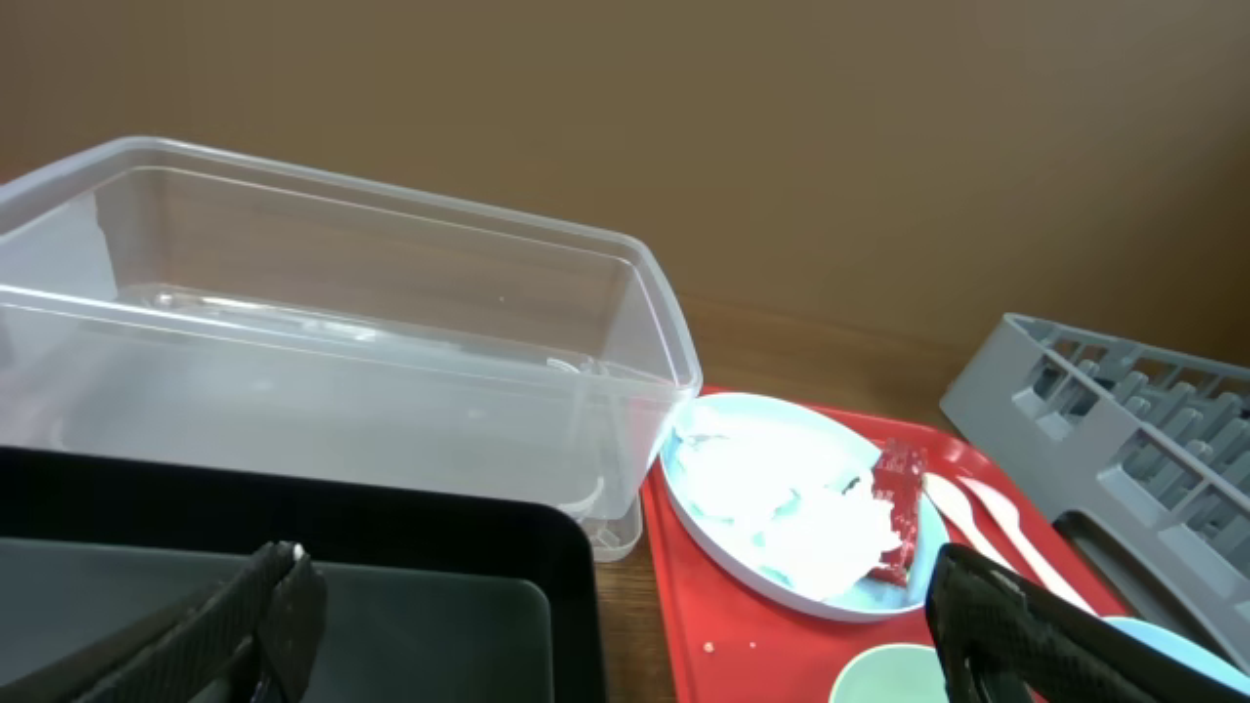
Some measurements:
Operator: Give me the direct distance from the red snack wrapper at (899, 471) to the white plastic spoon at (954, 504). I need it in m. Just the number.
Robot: 0.060
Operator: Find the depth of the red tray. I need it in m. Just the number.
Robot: 0.301
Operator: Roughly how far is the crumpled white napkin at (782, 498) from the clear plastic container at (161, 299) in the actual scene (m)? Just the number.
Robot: 0.401
